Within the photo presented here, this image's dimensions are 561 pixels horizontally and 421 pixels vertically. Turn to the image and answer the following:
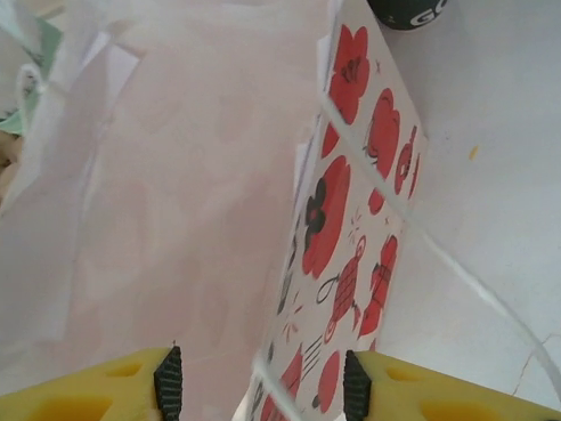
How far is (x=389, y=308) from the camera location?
361 millimetres

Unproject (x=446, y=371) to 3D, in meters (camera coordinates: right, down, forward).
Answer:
(0.123, 0.119, 0.337)

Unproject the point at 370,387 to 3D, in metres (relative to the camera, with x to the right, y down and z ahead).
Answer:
(0.015, 0.030, 0.076)

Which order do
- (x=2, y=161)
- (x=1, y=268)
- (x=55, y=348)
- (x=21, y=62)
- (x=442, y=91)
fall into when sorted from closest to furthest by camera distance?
(x=1, y=268) < (x=55, y=348) < (x=21, y=62) < (x=442, y=91) < (x=2, y=161)

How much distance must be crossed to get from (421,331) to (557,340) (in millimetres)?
88

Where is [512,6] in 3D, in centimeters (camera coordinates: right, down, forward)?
(18.2, -16.0, 35.8)

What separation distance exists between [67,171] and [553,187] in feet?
1.045

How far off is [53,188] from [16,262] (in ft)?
0.122

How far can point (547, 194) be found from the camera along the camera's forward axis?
12.90 inches

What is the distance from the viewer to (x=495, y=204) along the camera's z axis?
1.119ft

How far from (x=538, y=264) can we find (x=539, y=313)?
34 mm

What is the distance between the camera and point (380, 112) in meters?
0.224

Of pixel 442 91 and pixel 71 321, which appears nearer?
pixel 71 321

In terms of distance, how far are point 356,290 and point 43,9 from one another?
25.35 inches

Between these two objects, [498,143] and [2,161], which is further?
[2,161]

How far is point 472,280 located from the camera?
33.3 centimetres

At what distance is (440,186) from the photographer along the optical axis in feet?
1.180

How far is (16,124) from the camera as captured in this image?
0.374 m

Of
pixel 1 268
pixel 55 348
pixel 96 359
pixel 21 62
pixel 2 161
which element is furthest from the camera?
pixel 2 161

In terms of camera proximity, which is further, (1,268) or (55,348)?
(55,348)

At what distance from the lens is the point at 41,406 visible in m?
0.066

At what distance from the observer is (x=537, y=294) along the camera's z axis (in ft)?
1.052
